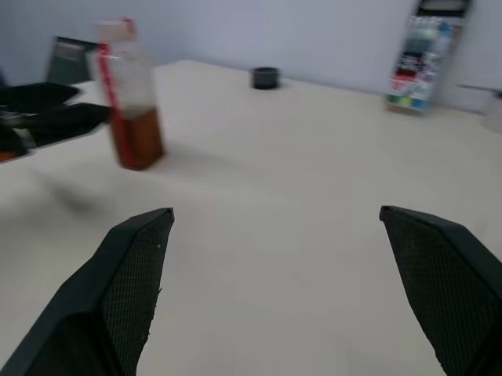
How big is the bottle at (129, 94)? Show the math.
True size ~ 16.5 cm
Endpoints: (110, 21), (148, 166)
Size in pixels = sqrt((148 - 110)**2 + (166 - 21)**2) = 150 px
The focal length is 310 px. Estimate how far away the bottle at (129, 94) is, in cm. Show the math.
Distance from the camera = focal length * true size / size in pixels = 310 * 16.5 / 150 = 34.1 cm
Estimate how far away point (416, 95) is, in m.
0.524
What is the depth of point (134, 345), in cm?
6.8
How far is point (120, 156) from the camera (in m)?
0.382
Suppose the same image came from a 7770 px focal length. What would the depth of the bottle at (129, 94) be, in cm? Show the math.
Distance from the camera = focal length * true size / size in pixels = 7770 * 16.5 / 150 = 854.7 cm
